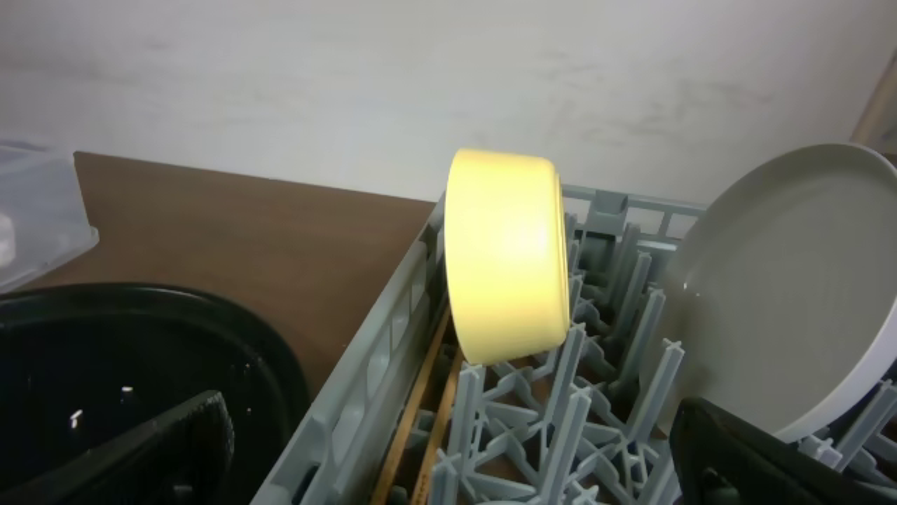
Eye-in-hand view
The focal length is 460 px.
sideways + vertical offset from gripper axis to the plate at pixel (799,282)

197 mm right; 49 mm down

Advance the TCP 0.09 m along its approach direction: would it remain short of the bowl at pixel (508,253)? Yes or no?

yes

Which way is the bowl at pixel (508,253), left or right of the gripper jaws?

right

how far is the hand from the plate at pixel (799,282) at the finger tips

253 mm

